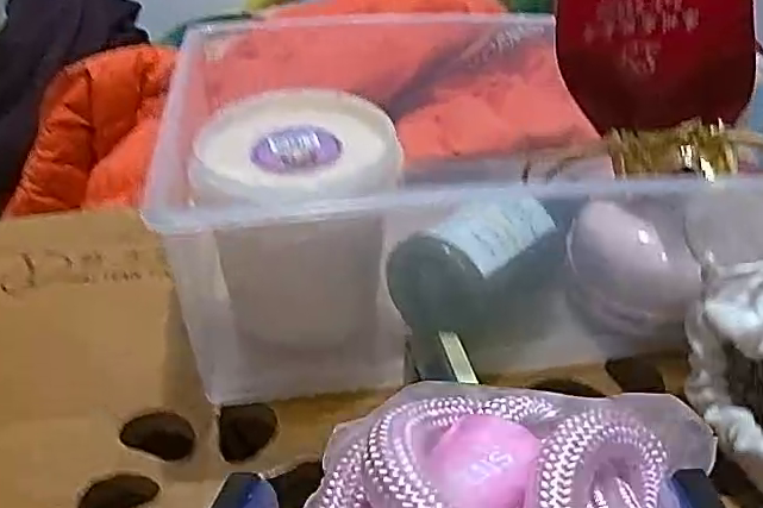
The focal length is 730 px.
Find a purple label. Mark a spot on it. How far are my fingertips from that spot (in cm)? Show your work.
Where the fingertips would meet: pixel (470, 488), depth ~ 13.1 cm
Purple label: pixel (294, 149), depth ~ 22.1 cm
Ahead = object depth - fingertip depth = 22.1 - 13.1 = 9.0 cm
Right of the fingertips ~ -5.5 cm
Down from the fingertips ~ -8.1 cm
Distance = sqrt(ahead**2 + right**2 + down**2) = sqrt(9.0**2 + (-5.5)**2 + (-8.1)**2) = 13.3 cm
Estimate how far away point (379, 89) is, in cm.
32.9
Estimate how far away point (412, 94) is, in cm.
33.5
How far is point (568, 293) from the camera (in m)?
0.228
